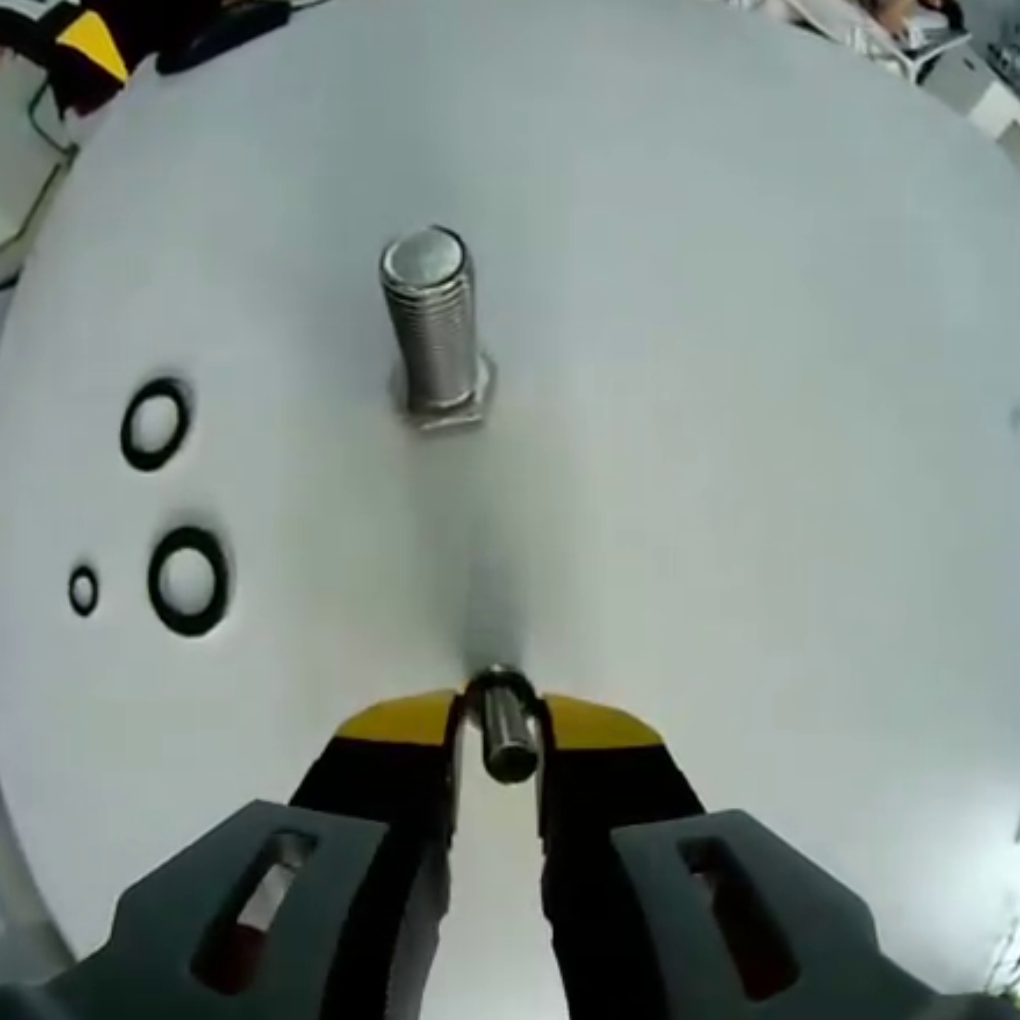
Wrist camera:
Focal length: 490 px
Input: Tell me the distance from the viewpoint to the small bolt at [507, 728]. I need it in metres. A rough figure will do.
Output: ~0.10 metres
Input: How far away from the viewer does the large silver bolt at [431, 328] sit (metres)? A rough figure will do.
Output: ~0.10 metres
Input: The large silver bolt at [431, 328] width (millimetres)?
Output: ~17 millimetres
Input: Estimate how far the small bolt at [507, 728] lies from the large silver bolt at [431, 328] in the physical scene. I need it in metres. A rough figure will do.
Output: ~0.09 metres
